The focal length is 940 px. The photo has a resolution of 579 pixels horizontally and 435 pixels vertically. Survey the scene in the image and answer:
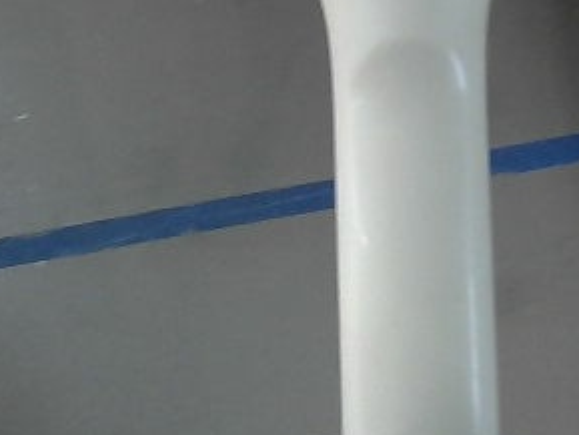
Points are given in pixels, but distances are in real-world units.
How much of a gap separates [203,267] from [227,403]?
0.171ft

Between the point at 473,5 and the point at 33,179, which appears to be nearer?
the point at 473,5

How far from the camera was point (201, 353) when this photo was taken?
1.089ft

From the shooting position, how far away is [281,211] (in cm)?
31.6

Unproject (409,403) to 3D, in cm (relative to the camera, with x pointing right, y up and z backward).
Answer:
(1.8, -2.7, -13.8)

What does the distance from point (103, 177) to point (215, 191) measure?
0.120ft

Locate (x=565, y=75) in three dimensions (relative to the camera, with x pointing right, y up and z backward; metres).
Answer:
(0.091, 0.047, -0.303)

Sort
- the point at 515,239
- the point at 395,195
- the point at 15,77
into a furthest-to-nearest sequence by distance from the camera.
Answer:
1. the point at 515,239
2. the point at 15,77
3. the point at 395,195

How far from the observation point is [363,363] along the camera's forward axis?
0.462 ft

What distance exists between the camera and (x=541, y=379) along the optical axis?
33.9 cm

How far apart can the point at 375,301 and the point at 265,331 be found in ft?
0.64

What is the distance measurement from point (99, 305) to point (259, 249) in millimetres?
58

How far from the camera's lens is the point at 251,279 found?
0.32 m

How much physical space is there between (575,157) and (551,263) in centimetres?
3.9

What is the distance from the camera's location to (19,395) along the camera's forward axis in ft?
1.10

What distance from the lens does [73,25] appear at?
295 mm

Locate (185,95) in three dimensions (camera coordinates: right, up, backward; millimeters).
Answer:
(-33, 39, -302)

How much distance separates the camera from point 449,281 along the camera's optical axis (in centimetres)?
13.7

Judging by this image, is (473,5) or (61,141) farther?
(61,141)

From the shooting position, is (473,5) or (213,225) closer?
(473,5)

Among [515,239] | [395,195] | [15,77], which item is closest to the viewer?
[395,195]

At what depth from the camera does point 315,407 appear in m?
0.34
